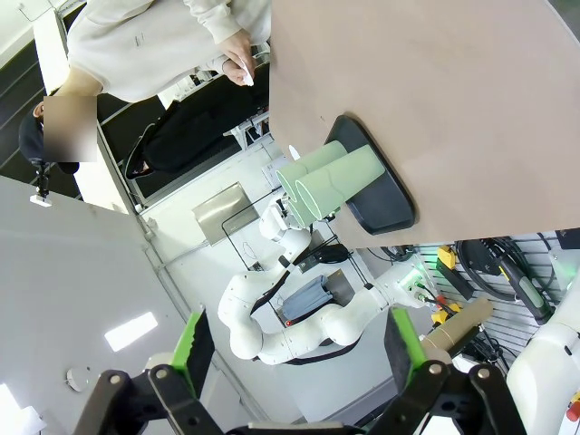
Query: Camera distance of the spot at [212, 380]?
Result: 3.48 m
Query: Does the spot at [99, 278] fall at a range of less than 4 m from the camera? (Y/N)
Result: Y
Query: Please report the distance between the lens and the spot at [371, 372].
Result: 4.22 m
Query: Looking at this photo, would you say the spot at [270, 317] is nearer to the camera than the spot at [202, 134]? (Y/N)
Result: N
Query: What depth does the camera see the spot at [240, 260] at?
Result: 4.46 m
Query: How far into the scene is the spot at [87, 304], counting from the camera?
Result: 2.15 m
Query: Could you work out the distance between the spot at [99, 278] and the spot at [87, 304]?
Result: 0.43 m
